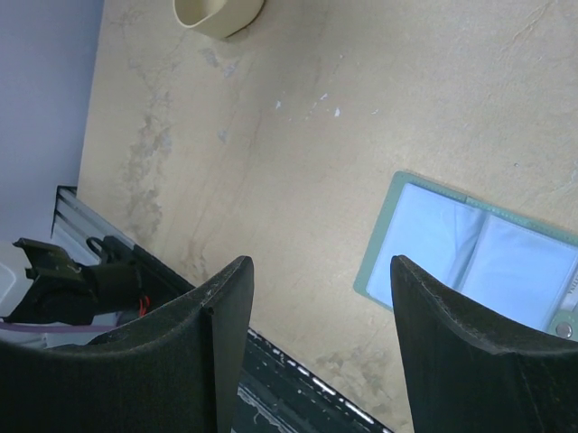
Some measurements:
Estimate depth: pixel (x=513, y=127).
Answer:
Roughly 24.5 centimetres.
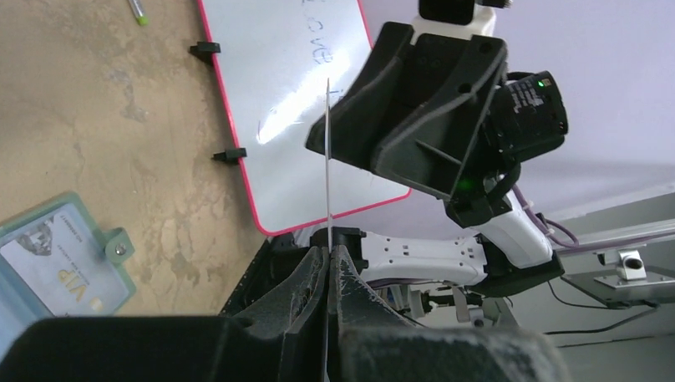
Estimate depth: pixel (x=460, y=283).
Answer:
Roughly 53.0 centimetres.
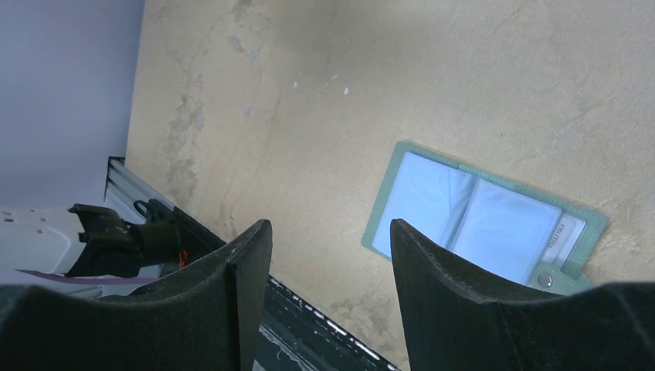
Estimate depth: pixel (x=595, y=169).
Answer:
Roughly 21.7 centimetres.
